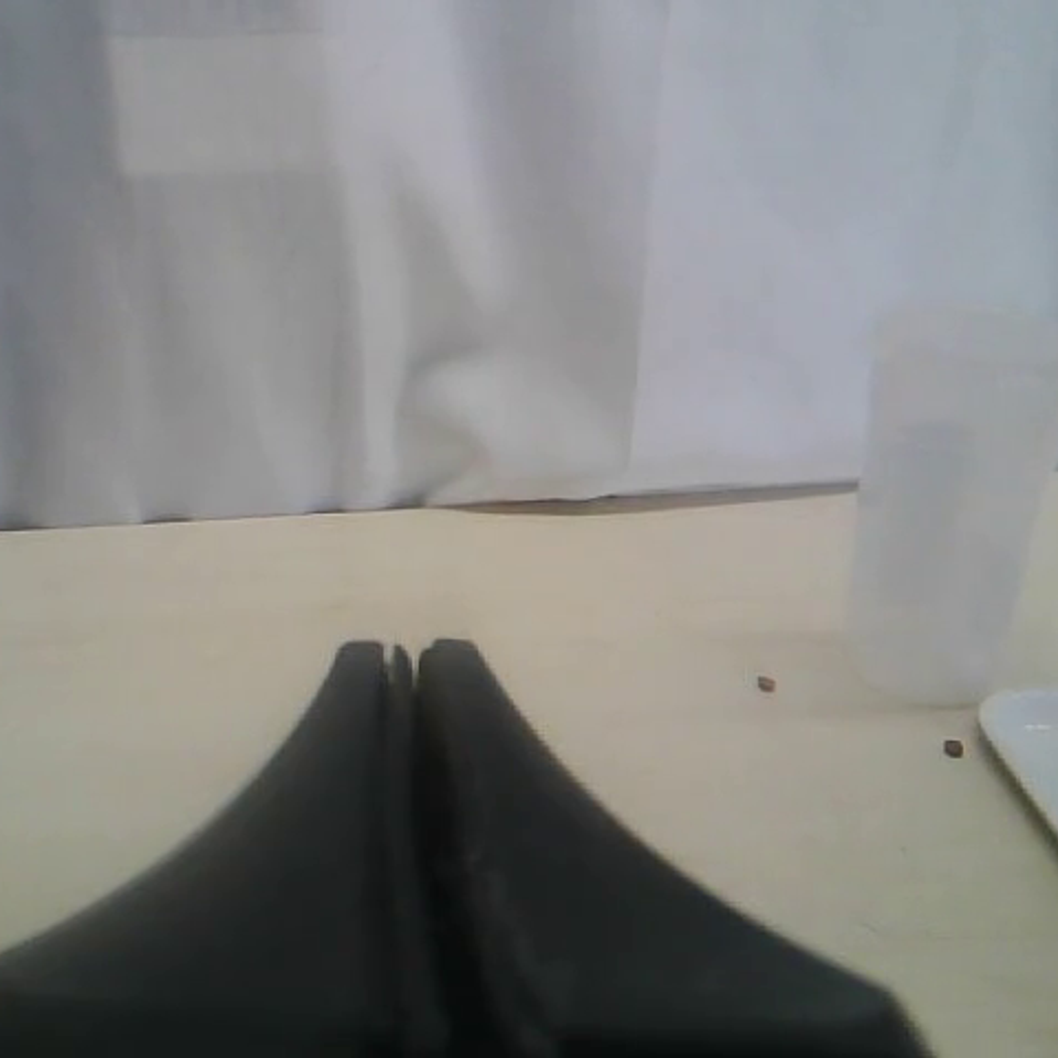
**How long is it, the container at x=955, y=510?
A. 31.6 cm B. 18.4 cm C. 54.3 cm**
B

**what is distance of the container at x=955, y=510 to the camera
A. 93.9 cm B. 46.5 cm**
B

